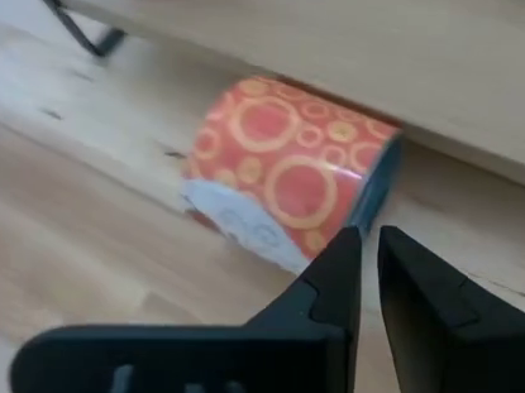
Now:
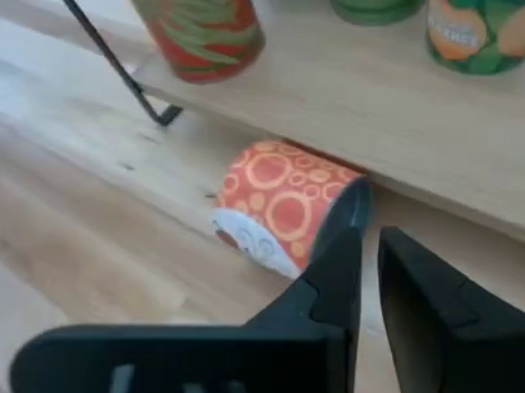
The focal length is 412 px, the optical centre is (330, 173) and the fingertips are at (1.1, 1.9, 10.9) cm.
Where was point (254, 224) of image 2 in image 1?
[246, 205]
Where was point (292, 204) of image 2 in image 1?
[305, 174]
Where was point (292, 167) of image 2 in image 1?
[300, 119]
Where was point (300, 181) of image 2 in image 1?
[314, 140]
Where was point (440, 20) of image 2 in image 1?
out of view
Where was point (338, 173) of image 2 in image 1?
[367, 128]
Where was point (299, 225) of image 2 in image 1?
[317, 206]
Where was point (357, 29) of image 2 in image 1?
out of view
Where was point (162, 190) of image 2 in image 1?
[104, 145]
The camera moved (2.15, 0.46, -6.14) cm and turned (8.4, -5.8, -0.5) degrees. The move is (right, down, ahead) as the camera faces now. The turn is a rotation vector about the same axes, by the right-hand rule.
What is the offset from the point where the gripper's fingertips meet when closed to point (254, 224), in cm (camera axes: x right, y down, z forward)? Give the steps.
Match in image 1: (246, 205)
Lens distortion: small
Without the rotation = (246, 205) rotated by (-8.4, 5.8, 0.5) degrees = (287, 265)
Disparity in y = 265 - 224 = 41 px
Pixels from centre = 265 - 173 = 92 px
Depth = (focal length × move down - pixels from centre × move ahead) / disparity = (412 × 0.46 - 92 × (-6.14)) / 41 = (189.52 - (-564.88)) / 41 = 754.4 / 41 = 18.4 cm
Right of the camera = (x - centre x) × depth / focal length = (254 - 330) × 18.4 / 412 = -3.4 cm
Down from the camera = (y - centre y) × depth / focal length = (224 - 173) × 18.4 / 412 = 2.3 cm
Offset = (right, down, depth) - fingertips = (-3.4, 2.3, 18.4) - (1.1, 1.9, 10.9) = (-4.5, 0.4, 7.5) cm
Between the fingers? no
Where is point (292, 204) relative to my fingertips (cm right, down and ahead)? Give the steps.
Match in image 1: (305, 174)
Lens distortion: small
Without the rotation = (305, 174) rotated by (-8.4, 5.8, 0.5) degrees = (347, 235)
Disparity in x = 347 - 292 = 55 px
Pixels from centre = 347 - 330 = 17 px
Depth = (focal length × move right - pixels from centre × move ahead) / disparity = (412 × 2.15 - 17 × (-6.14)) / 55 = (885.8 - (-104.38)) / 55 = 990.18 / 55 = 18.0 cm
Right of the camera = (x - centre x) × depth / focal length = (292 - 330) × 18.0 / 412 = -1.7 cm
Down from the camera = (y - centre y) × depth / focal length = (204 - 173) × 18.0 / 412 = 1.4 cm
Offset = (right, down, depth) - fingertips = (-1.7, 1.4, 18.0) - (1.1, 1.9, 10.9) = (-2.8, -0.5, 7.1) cm
Between the fingers? no
